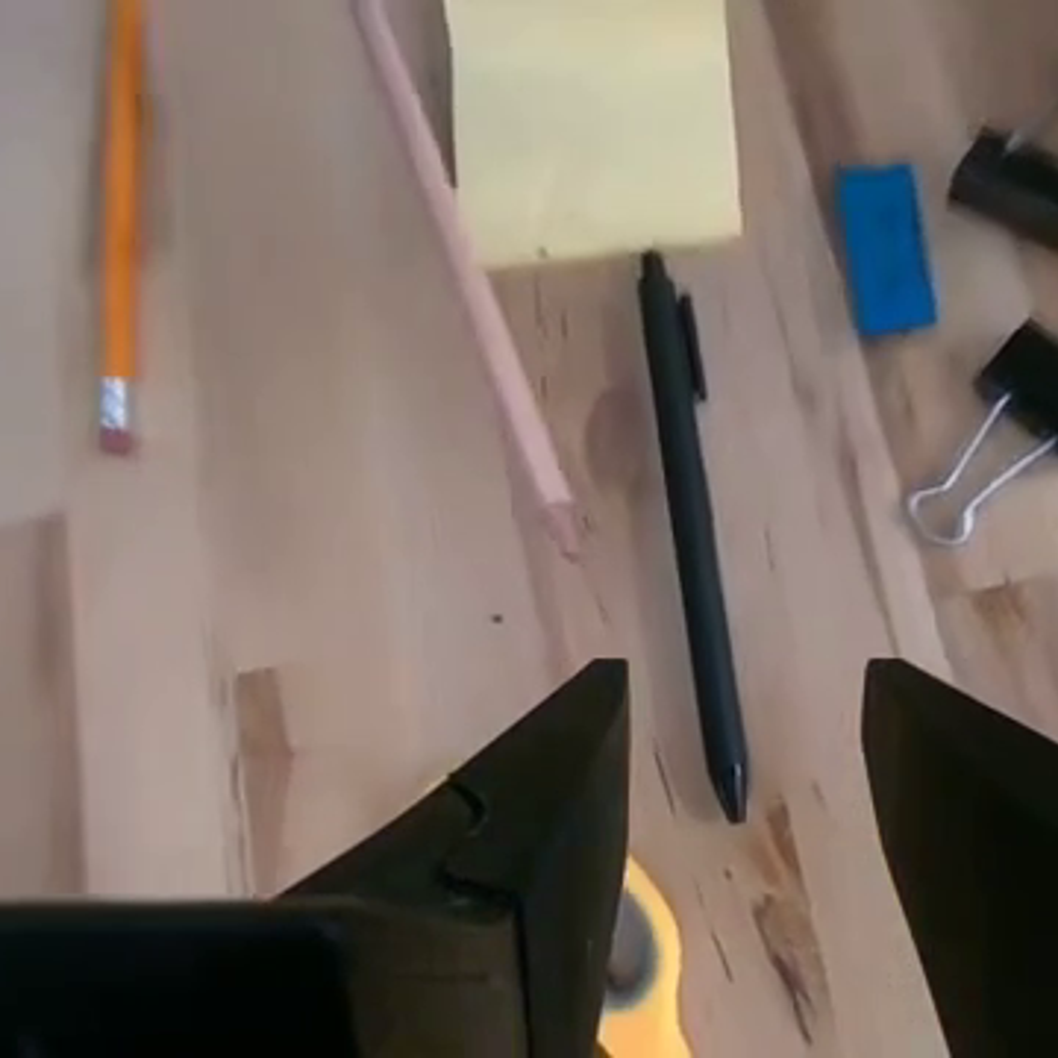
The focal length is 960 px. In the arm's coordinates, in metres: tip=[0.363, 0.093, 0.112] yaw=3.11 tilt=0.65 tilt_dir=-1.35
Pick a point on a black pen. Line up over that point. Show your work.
Black pen: at (692, 574)
Spot straight below the gripper: (810, 743)
Offset right in the picture ≈ -0.026 m
Offset up in the picture ≈ 0.039 m
Picture right, in the arm's axes = (cos(yaw), sin(yaw)) = (cos(3.11), sin(3.11)) = (-1.000, 0.032)
Picture up, in the arm's axes = (-sin(yaw), cos(yaw)) = (-0.032, -1.000)
Move = offset right × picture right + offset up × picture up = -0.026 × (-1.000, 0.032) + 0.039 × (-0.032, -1.000) = (0.025, -0.040) m
Goal = tip + move = (0.363, 0.093) + (0.025, -0.040) = (0.388, 0.053) m
Distance to move = √(0.025² + (-0.040)²) = 0.047 m
Lined up before the move (within 0.02 m)? 0.047 ≥ 0.02, so no
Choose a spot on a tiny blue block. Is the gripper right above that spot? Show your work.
Tiny blue block: at (886, 248)
Spot straight below the gripper: (810, 743)
Offset right in the picture ≈ 0.024 m
Offset up in the picture ≈ 0.122 m
Picture right, in the arm's axes = (cos(yaw), sin(yaw)) = (cos(3.11), sin(3.11)) = (-1.000, 0.032)
Picture up, in the arm's axes = (-sin(yaw), cos(yaw)) = (-0.032, -1.000)
Move = offset right × picture right + offset up × picture up = 0.024 × (-1.000, 0.032) + 0.122 × (-0.032, -1.000) = (-0.028, -0.121) m
Goal = tip + move = (0.363, 0.093) + (-0.028, -0.121) = (0.335, -0.028) m
Distance to move = √((-0.028)² + (-0.121)²) = 0.124 m
Lined up (within 0.02 m)? 0.124 ≥ 0.02, so no
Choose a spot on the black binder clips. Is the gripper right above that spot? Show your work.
Black binder clips: at (1041, 389)
Spot straight below the gripper: (810, 743)
Offset right in the picture ≈ 0.057 m
Offset up in the picture ≈ 0.081 m
Picture right, in the arm's axes = (cos(yaw), sin(yaw)) = (cos(3.11), sin(3.11)) = (-1.000, 0.032)
Picture up, in the arm's axes = (-sin(yaw), cos(yaw)) = (-0.032, -1.000)
Move = offset right × picture right + offset up × picture up = 0.057 × (-1.000, 0.032) + 0.081 × (-0.032, -1.000) = (-0.060, -0.079) m
Goal = tip + move = (0.363, 0.093) + (-0.060, -0.079) = (0.303, 0.014) m
Distance to move = √((-0.060)² + (-0.079)²) = 0.099 m
Lined up (within 0.02 m)? 0.099 ≥ 0.02, so no
